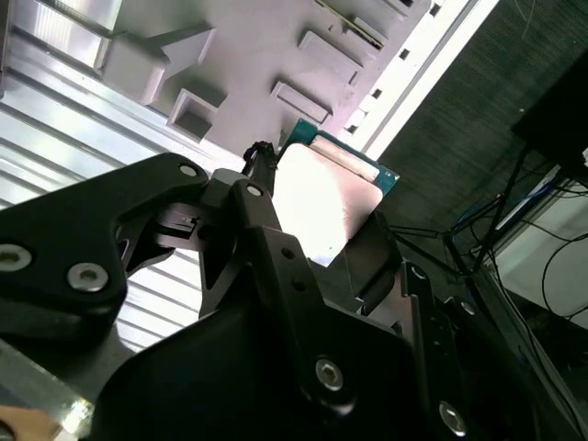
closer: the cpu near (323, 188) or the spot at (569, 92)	cpu near (323, 188)
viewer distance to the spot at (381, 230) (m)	0.139
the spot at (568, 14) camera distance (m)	0.985
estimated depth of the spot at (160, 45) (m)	0.207
